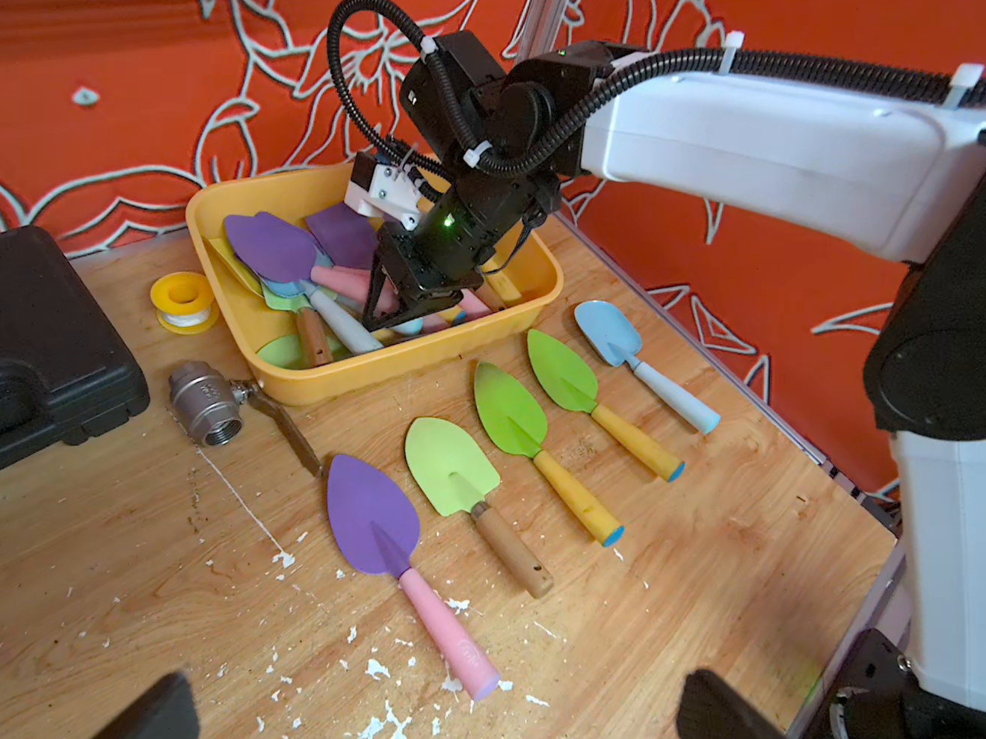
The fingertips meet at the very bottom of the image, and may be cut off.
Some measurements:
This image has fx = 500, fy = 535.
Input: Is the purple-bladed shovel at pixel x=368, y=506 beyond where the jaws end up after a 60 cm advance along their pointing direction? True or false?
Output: False.
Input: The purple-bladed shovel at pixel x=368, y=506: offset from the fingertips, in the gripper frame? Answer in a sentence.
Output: Go 5.7 cm to the left, 17.6 cm down and 29.1 cm forward.
